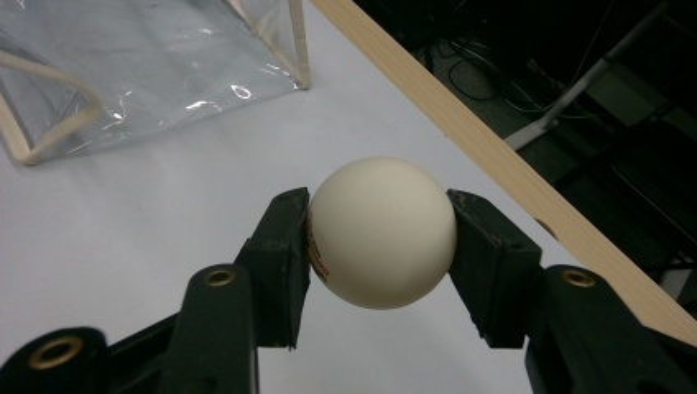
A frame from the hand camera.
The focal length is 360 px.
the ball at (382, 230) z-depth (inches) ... 3.2
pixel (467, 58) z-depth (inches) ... 68.2
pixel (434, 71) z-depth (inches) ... 62.8
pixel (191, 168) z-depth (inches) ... 11.2
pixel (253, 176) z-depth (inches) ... 11.7
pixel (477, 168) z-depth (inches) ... 14.8
